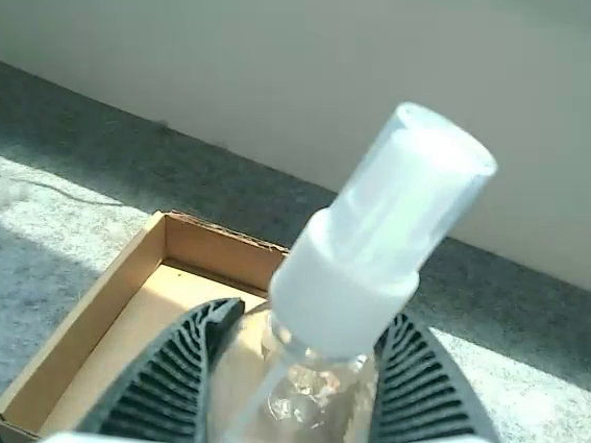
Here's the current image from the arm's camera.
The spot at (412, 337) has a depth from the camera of 10 cm.
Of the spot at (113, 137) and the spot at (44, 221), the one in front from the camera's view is the spot at (44, 221).
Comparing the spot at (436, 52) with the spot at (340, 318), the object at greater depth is the spot at (436, 52).
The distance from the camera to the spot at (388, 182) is 8 cm.
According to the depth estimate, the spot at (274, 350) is 9 cm from the camera.
